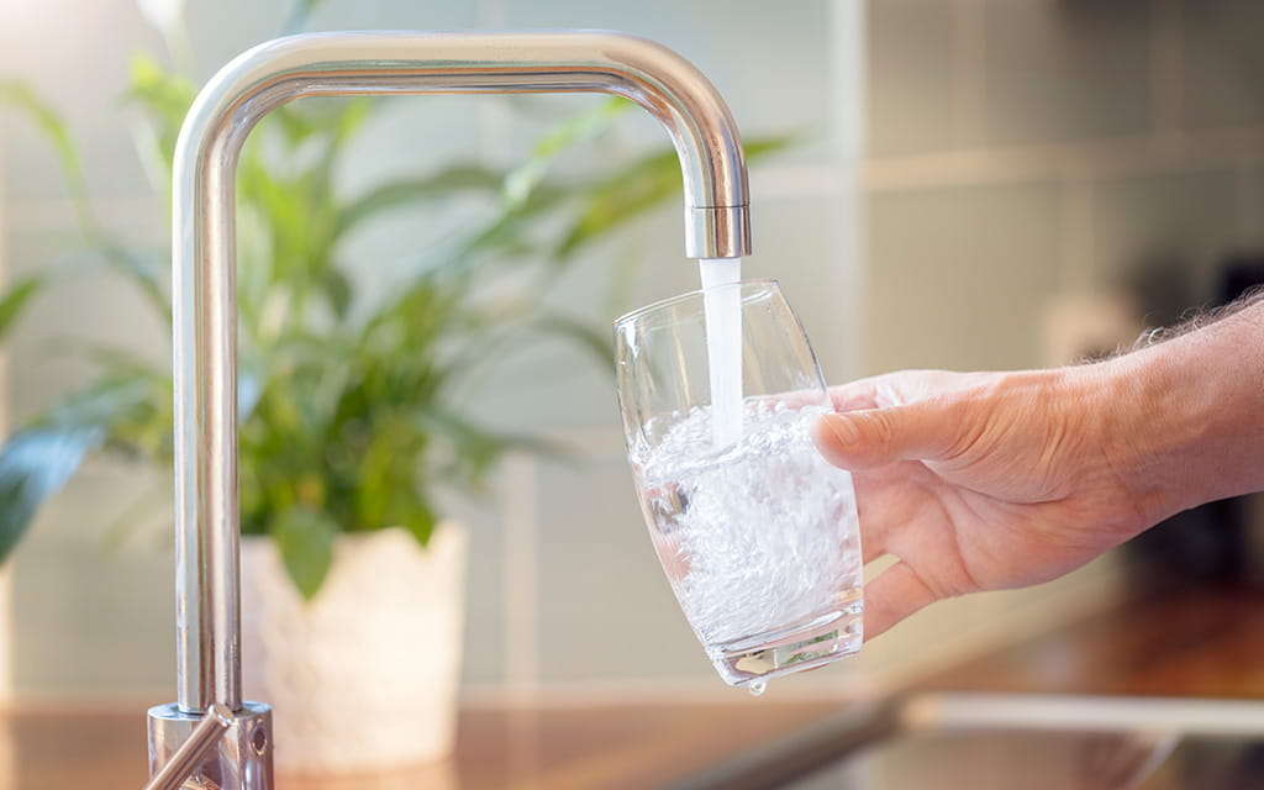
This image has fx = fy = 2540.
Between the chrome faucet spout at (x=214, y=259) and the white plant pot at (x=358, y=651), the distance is 50.3 centimeters.
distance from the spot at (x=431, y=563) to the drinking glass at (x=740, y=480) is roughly 48.7 centimeters
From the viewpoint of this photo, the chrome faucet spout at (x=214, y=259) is 85.6 centimeters away.
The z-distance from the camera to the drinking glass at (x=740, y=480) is 88.2 centimeters.
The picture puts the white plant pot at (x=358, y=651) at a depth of 132.6 centimeters.
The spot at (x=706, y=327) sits 89.3 centimeters from the camera.
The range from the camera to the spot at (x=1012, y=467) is 99.7 centimeters.
